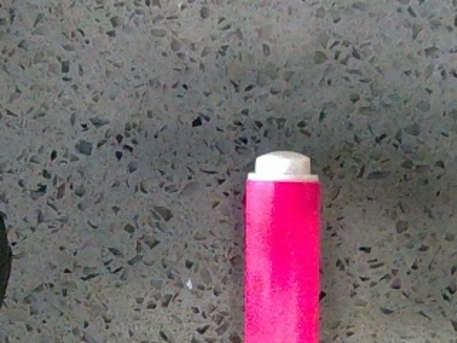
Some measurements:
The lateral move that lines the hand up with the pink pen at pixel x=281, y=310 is 0.4 inches right.
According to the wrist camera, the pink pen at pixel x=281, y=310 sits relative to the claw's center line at 0.8 inches down.
